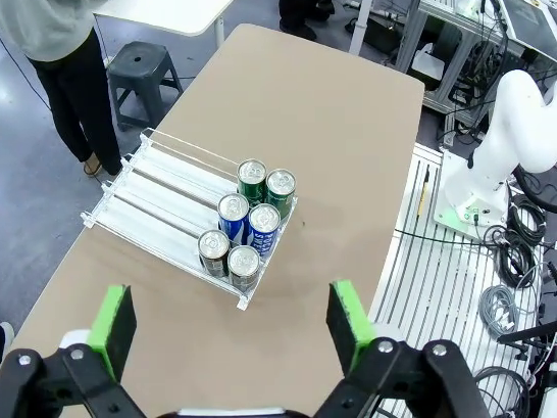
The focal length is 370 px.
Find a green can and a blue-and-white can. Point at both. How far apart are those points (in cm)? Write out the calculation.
Green can: pixel (282, 182), depth ~ 62.4 cm
Blue-and-white can: pixel (234, 205), depth ~ 60.3 cm
Gap across the image ~ 9.0 cm
Depth gap = 62.4 - 60.3 = 2.1 cm
Distance = sqrt(gap across the image**2 + depth gap**2) = sqrt(9.0**2 + 2.1**2) = 9.2 cm
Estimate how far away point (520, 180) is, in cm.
77.9
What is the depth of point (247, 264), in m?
0.568
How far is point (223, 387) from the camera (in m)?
0.573
